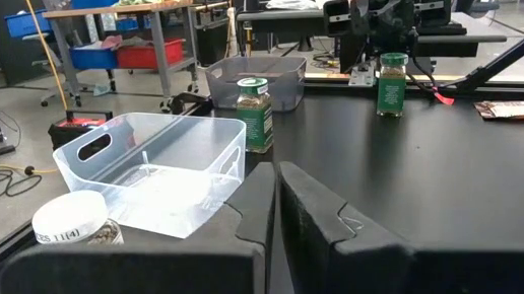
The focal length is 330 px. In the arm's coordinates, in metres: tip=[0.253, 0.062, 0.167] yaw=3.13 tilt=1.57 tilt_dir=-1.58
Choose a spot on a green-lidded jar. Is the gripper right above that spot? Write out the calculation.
Green-lidded jar: at (253, 103)
Where the gripper would land: below the picture
Gap right in the picture ≈ -0.007 m
Gap up in the picture ≈ 0.356 m
Picture right, in the arm's axes = (cos(yaw), sin(yaw)) = (cos(3.13), sin(3.13)) = (-1.000, 0.012)
Picture up, in the arm's axes = (-sin(yaw), cos(yaw)) = (-0.012, -1.000)
Move = gap right × picture right + gap up × picture up = -0.007 × (-1.000, 0.012) + 0.356 × (-0.012, -1.000) = (0.003, -0.356) m
Goal = tip + move = (0.253, 0.062) + (0.003, -0.356) = (0.256, -0.294) m
Distance to move = √(0.003² + (-0.356)²) = 0.356 m
Lined up (within 0.02 m)? 0.356 ≥ 0.02, so no
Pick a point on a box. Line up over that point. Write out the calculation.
Box: at (159, 160)
Where the gripper would land: below the picture
Gap right in the picture ≈ -0.149 m
Gap up in the picture ≈ 0.334 m
Picture right, in the arm's axes = (cos(yaw), sin(yaw)) = (cos(3.13), sin(3.13)) = (-1.000, 0.012)
Picture up, in the arm's axes = (-sin(yaw), cos(yaw)) = (-0.012, -1.000)
Move = gap right × picture right + gap up × picture up = -0.149 × (-1.000, 0.012) + 0.334 × (-0.012, -1.000) = (0.145, -0.336) m
Goal = tip + move = (0.253, 0.062) + (0.145, -0.336) = (0.398, -0.274) m
Distance to move = √(0.145² + (-0.336)²) = 0.366 m
Lined up before the move (within 0.02 m)? 0.366 ≥ 0.02, so no
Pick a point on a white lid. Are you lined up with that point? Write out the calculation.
White lid: at (70, 217)
Where the gripper would land: below the picture
Gap right in the picture ≈ -0.130 m
Gap up in the picture ≈ 0.080 m
Picture right, in the arm's axes = (cos(yaw), sin(yaw)) = (cos(3.13), sin(3.13)) = (-1.000, 0.012)
Picture up, in the arm's axes = (-sin(yaw), cos(yaw)) = (-0.012, -1.000)
Move = gap right × picture right + gap up × picture up = -0.130 × (-1.000, 0.012) + 0.080 × (-0.012, -1.000) = (0.129, -0.082) m
Goal = tip + move = (0.253, 0.062) + (0.129, -0.082) = (0.382, -0.020) m
Distance to move = √(0.129² + (-0.082)²) = 0.153 m
Lined up (within 0.02 m)? 0.153 ≥ 0.02, so no
